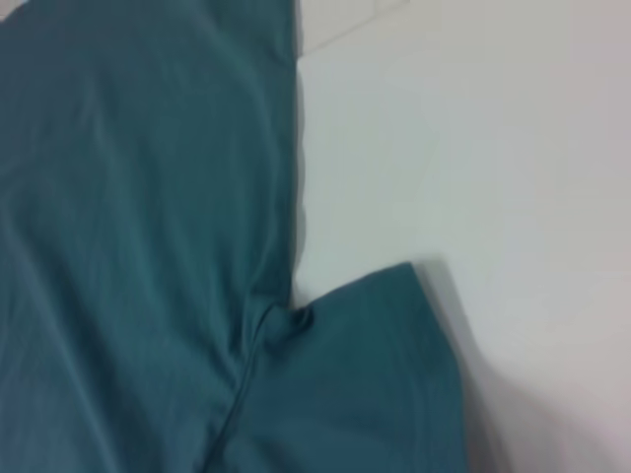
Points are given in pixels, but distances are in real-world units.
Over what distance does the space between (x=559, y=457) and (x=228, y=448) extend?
141mm

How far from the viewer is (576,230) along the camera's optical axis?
23.2cm

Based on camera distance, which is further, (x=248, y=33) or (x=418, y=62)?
(x=248, y=33)

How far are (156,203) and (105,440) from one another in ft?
0.47

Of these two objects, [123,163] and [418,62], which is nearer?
[418,62]

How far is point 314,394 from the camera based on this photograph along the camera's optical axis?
0.26 m

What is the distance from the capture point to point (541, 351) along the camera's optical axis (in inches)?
8.68

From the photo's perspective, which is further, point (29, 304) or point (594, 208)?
point (29, 304)

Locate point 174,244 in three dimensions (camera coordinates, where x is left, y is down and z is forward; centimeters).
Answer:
(8.6, 0.4, 35.0)

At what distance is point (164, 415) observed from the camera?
0.983 feet

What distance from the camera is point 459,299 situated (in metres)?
0.24

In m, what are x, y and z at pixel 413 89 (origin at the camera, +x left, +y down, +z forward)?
(-0.047, -0.076, 0.304)

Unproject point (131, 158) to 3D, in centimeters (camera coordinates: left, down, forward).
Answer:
(13.1, -5.6, 41.3)

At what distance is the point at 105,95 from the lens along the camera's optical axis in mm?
469

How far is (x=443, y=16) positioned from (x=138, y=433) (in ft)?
0.87

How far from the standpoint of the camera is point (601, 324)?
0.701 feet

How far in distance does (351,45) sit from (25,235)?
0.916 feet

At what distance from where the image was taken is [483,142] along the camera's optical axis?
26.9 cm

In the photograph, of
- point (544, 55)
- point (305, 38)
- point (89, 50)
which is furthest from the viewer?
point (89, 50)

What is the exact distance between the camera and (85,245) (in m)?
0.40

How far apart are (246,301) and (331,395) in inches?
2.74

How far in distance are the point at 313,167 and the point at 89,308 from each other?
0.17 meters

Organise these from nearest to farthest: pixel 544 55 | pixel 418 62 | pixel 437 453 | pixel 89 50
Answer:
pixel 437 453 < pixel 544 55 < pixel 418 62 < pixel 89 50
